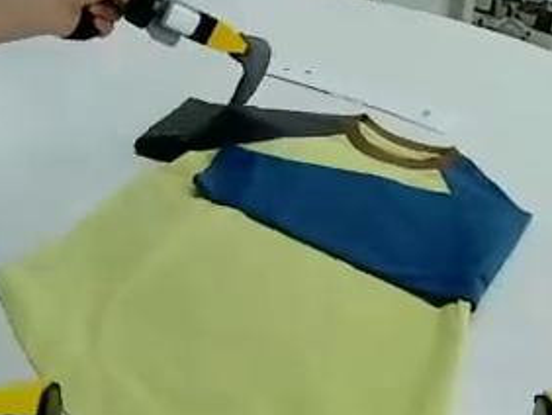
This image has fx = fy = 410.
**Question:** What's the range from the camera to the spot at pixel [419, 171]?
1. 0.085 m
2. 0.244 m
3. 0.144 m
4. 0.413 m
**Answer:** 4

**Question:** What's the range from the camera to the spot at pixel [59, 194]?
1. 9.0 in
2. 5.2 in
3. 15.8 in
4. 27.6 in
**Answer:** 3

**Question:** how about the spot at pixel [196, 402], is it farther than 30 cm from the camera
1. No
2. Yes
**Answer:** 1

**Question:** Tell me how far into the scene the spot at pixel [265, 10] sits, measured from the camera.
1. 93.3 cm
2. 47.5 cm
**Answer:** 1

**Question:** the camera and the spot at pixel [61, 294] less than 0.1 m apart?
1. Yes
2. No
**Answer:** 2

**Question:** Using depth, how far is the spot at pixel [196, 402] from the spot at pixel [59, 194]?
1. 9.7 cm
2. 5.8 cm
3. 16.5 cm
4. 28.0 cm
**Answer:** 4

